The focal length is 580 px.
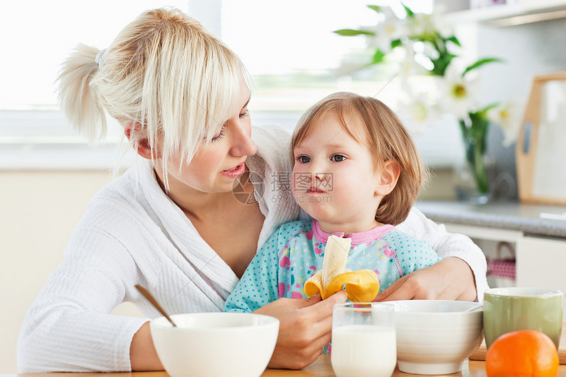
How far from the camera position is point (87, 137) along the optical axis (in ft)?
4.10

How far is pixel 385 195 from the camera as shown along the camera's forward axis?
1237mm

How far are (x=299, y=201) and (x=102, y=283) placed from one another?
404 mm

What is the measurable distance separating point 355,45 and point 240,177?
1.56 meters

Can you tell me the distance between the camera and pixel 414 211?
1.39 m

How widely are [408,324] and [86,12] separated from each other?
1.98 m

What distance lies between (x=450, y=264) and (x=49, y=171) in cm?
169

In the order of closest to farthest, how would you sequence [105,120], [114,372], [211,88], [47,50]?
[114,372] → [211,88] → [105,120] → [47,50]

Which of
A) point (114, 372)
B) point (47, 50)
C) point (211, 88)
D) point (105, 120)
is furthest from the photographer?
point (47, 50)

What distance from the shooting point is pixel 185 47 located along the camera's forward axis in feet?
3.48

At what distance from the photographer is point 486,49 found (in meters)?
2.73

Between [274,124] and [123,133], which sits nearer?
[123,133]

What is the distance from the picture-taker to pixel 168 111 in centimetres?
104

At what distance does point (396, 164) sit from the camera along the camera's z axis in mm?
1207

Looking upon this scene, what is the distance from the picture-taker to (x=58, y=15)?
2.23m

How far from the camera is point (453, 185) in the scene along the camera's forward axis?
2.91m

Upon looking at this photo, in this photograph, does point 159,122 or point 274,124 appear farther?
point 274,124

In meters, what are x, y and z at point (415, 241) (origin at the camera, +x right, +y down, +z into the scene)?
(0.27, 0.11, 1.15)

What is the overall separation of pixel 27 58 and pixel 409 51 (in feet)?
4.95

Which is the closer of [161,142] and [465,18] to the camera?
[161,142]

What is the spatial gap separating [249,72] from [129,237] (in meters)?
0.41

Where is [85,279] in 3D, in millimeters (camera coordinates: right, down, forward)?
(-343, 157, 998)

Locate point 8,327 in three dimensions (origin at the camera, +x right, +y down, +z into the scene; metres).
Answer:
(-1.04, 0.53, 2.18)
